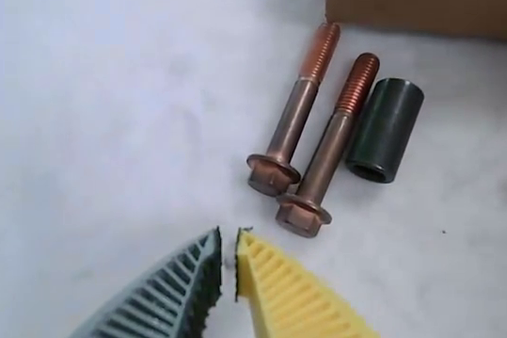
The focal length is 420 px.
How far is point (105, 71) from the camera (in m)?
0.192
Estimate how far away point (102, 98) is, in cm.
18.8
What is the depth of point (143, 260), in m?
0.163
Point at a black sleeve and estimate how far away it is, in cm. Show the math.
Pixel: (385, 131)
Edge pixels: (364, 178), (404, 79)
Apparent size = √((404 − 364)² + (178 − 79)²) = 107 px
Real size ≈ 3.7 cm
Distance from the camera = focal length × real size / apparent size = 420 × 3.7 / 107 = 14.5 cm
